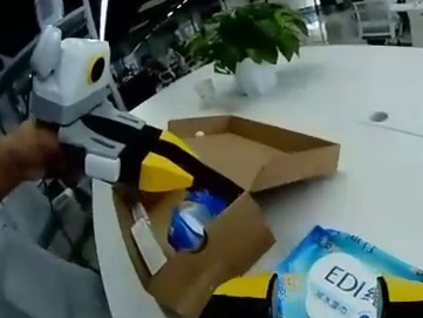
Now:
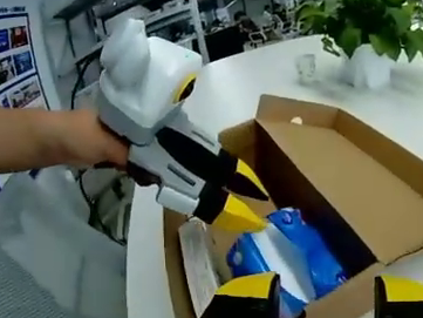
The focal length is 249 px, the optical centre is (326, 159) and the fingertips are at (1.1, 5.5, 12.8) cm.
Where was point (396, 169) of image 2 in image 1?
[274, 144]
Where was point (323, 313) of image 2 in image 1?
[223, 237]
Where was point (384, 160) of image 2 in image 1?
[267, 141]
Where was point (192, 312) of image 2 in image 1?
[149, 273]
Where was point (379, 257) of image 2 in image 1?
[246, 189]
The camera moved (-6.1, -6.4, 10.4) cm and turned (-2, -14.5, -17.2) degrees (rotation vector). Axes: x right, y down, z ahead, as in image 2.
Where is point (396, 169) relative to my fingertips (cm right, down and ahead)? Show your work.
Same point in image 1: (274, 144)
Lens distortion: small
Corrected for the turn = (274, 144) rotated by (2, 14.5, 17.2) degrees = (345, 131)
Disparity in x = 345 - 396 = -51 px
Pixels from centre = 345 - 326 = 19 px
Depth = (focal length · move right - pixels from centre · move ahead) / disparity = (249 · (-6.1) - 19 · 10.4) / (-51) = (-1518.9 - 197.6) / (-51) = -1716.5 / (-51) = 33.7 cm
Right of the camera ≈ 9.8 cm
Down from the camera ≈ 1.4 cm
Offset = (right, down, depth) - fingertips = (9.8, 1.4, 33.7) - (1.1, 5.5, 12.8) = (8.7, -4.1, 20.9) cm
If I closed now, would that point be between the fingertips? no
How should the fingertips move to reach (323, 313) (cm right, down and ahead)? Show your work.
Same point in image 1: (223, 237)
Lens distortion: too large to triangulate
Depth ≈ 14.7 cm
Right of the camera ≈ -0.2 cm
Down from the camera ≈ 10.6 cm
Offset = (right, down, depth) - fingertips = (-0.2, 10.6, 14.7) - (1.1, 5.5, 12.8) = (-1.3, 5.1, 1.9) cm
If I closed now, would that point be between the fingertips? no
